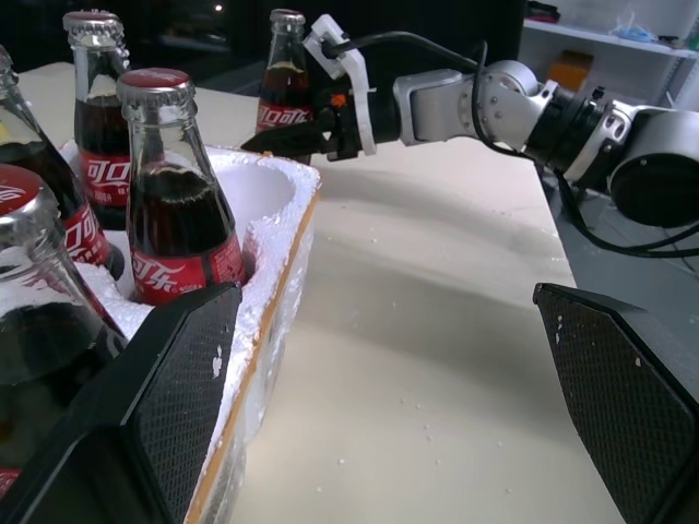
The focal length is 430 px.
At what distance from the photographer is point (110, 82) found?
237 mm

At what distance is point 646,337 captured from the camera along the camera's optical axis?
0.226 feet

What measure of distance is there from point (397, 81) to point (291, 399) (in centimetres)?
27.2

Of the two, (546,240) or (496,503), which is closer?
(496,503)

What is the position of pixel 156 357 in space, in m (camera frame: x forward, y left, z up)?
(0.064, 0.029, -0.014)

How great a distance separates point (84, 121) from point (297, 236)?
140mm

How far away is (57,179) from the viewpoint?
192 mm

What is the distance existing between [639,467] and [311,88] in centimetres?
37.0

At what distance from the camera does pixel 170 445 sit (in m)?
0.065

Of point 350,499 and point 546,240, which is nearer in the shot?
point 350,499

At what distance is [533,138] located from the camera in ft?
1.109

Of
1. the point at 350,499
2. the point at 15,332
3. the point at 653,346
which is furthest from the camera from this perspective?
the point at 350,499

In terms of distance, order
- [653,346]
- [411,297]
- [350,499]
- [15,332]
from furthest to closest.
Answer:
[411,297]
[350,499]
[15,332]
[653,346]

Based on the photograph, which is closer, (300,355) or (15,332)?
(15,332)

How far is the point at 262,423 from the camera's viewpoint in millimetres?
249

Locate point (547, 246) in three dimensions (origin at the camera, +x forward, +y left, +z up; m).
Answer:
(0.444, -0.204, 0.019)

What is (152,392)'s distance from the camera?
60mm

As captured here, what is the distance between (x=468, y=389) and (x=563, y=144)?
200 millimetres

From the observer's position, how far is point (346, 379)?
0.280 metres

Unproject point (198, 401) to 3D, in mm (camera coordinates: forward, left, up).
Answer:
(76, 27, -24)

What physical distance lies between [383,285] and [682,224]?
22.2cm

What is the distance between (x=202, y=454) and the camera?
77 millimetres

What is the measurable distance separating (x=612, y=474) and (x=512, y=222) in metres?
0.433
